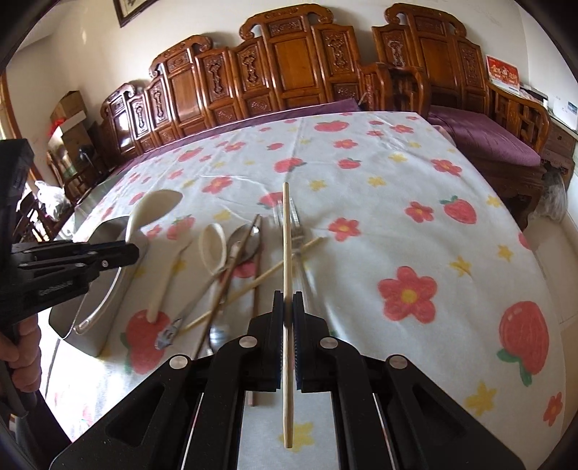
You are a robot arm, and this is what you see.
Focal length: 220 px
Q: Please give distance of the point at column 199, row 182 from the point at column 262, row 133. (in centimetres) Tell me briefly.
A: Straight-line distance, the point at column 199, row 182 to the point at column 262, row 133: 22.5 cm.
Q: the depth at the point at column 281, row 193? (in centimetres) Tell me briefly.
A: The point at column 281, row 193 appears at a camera distance of 30.5 cm.
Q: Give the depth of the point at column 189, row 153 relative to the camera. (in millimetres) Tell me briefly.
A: The z-distance from the camera to the point at column 189, row 153 is 553 mm.
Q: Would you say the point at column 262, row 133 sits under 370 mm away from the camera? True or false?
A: False.
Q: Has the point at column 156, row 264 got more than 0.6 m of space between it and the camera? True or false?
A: False.
